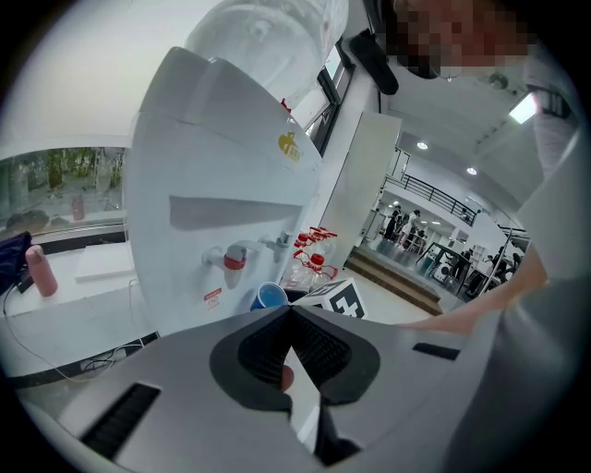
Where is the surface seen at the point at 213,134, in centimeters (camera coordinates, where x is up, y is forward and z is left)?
(7.0, 7.5, 5.5)

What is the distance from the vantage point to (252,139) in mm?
103

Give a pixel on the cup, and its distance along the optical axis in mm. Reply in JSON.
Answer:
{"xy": [271, 297], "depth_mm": 302}

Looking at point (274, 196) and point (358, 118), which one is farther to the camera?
point (358, 118)

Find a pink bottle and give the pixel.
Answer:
(42, 271)

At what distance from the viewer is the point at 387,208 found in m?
6.082

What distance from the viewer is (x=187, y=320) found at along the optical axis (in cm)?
15.6

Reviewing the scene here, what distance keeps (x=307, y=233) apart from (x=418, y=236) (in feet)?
19.500

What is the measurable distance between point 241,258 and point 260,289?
0.164 metres

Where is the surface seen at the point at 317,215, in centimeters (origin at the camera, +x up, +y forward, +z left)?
(21.9, 144.7, -23.9)

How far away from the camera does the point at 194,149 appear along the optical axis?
0.070 m

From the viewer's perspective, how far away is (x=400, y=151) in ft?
4.573

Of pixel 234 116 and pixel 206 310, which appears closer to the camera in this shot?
pixel 234 116

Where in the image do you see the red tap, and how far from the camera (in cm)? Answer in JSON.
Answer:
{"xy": [233, 264], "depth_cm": 14.7}

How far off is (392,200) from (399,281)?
5.974 metres

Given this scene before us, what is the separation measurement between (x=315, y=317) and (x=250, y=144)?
14.5 centimetres

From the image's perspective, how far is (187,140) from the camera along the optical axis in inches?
2.51

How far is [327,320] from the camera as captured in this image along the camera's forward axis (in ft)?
0.267

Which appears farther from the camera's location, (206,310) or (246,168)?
(206,310)

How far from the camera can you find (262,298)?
28.7cm
